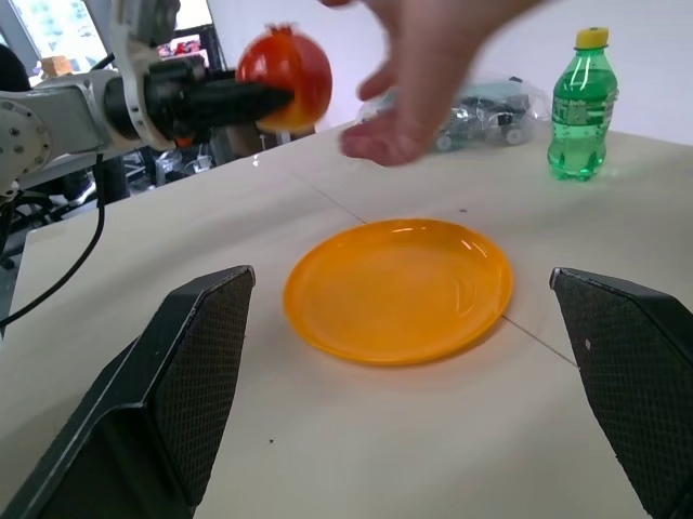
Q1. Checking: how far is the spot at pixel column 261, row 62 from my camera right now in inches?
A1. Estimated at 11.8 inches.

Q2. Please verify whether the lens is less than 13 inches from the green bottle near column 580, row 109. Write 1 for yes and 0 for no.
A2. 0

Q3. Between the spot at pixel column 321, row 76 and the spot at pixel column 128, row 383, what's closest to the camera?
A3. The spot at pixel column 128, row 383, by the look of it.

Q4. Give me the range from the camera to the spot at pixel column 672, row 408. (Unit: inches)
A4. That's 2.5 inches.

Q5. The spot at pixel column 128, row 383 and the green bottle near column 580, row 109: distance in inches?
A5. 21.8 inches

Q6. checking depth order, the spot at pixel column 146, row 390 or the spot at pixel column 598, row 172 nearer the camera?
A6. The spot at pixel column 146, row 390 is nearer the lens.

